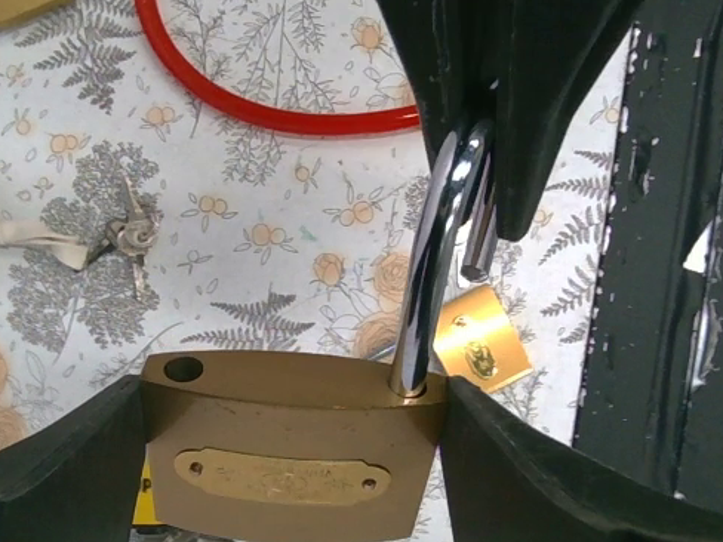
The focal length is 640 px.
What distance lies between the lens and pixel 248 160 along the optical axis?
37.3cm

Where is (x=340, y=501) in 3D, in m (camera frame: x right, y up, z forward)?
(-0.005, -0.054, 0.145)

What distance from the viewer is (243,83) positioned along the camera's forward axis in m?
0.376

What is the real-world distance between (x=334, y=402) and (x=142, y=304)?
0.859 ft

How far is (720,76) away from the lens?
39.3 cm

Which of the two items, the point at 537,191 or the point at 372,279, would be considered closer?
the point at 537,191

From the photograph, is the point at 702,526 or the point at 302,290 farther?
the point at 302,290

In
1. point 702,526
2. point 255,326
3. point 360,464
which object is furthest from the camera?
point 255,326

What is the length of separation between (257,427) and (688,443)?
328mm

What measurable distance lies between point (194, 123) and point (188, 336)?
125 millimetres

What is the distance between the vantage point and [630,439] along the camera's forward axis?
1.235 feet

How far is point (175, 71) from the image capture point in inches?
14.39

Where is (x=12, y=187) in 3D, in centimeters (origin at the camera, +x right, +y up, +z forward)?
(-20.7, 5.0, 36.2)

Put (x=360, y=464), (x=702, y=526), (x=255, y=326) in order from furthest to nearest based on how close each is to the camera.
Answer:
(x=255, y=326) > (x=360, y=464) > (x=702, y=526)

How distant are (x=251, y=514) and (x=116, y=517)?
0.142 ft

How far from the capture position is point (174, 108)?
0.372 meters

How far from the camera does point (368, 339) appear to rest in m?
0.371

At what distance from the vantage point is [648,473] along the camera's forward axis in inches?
14.78

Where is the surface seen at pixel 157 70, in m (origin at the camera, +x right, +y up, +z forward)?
(-0.121, 0.118, 0.373)

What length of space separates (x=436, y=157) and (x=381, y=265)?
24.8 cm

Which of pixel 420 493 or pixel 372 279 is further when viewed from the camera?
pixel 372 279

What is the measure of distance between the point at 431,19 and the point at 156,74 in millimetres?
305

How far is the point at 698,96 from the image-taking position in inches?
15.44
